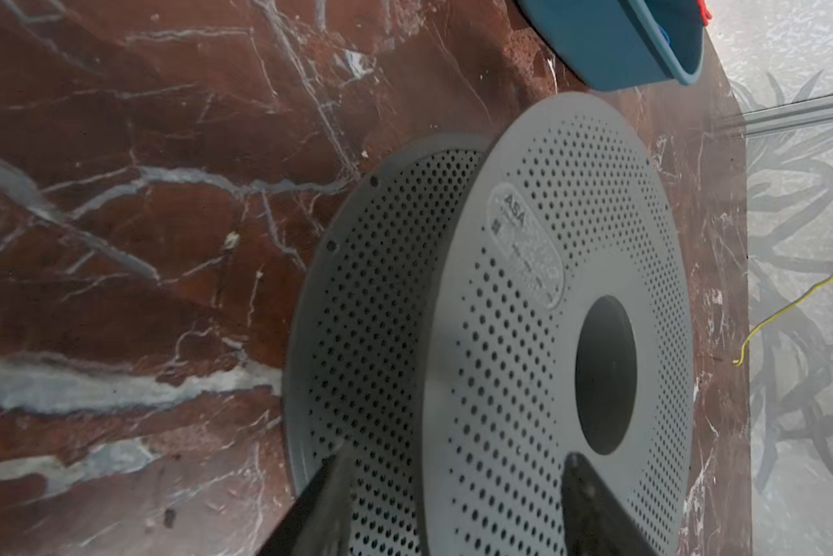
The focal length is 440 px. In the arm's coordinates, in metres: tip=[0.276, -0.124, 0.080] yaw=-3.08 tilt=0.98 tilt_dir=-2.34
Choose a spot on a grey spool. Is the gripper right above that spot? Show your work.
Grey spool: pixel (351, 375)
Going straight down, the gripper lands at: (434, 476)
Offset right in the picture: about 0.019 m (measured in the arm's xy plane; from this camera angle, the point appears left of the landing spot)
Offset up in the picture: about 0.011 m
Picture right, in the arm's axes = (cos(yaw), sin(yaw)) = (cos(-3.08), sin(-3.08)) = (-0.998, -0.062)
Picture up, in the arm's axes = (-sin(yaw), cos(yaw)) = (0.062, -0.998)
Move = offset right * picture right + offset up * picture up = 0.019 * (-0.998, -0.062) + 0.011 * (0.062, -0.998) = (-0.018, -0.012) m
Target = tip + move = (0.276, -0.124) + (-0.018, -0.012) = (0.258, -0.136) m
Length of the move = sqrt((-0.018)^2 + (-0.012)^2) = 0.022 m
Lined up (within 0.02 m)? 0.022 >= 0.02, so no
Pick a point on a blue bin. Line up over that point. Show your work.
Blue bin: pixel (626, 37)
Going straight down, the gripper lands at: (434, 476)
Offset right in the picture: about 0.159 m
Offset up in the picture: about 0.167 m
Picture right, in the arm's axes = (cos(yaw), sin(yaw)) = (cos(-3.08), sin(-3.08)) = (-0.998, -0.062)
Picture up, in the arm's axes = (-sin(yaw), cos(yaw)) = (0.062, -0.998)
Move = offset right * picture right + offset up * picture up = 0.159 * (-0.998, -0.062) + 0.167 * (0.062, -0.998) = (-0.148, -0.177) m
Target = tip + move = (0.276, -0.124) + (-0.148, -0.177) = (0.128, -0.301) m
Length of the move = sqrt((-0.148)^2 + (-0.177)^2) = 0.231 m
Lined up to begin with (within 0.02 m)? 0.231 >= 0.02, so no
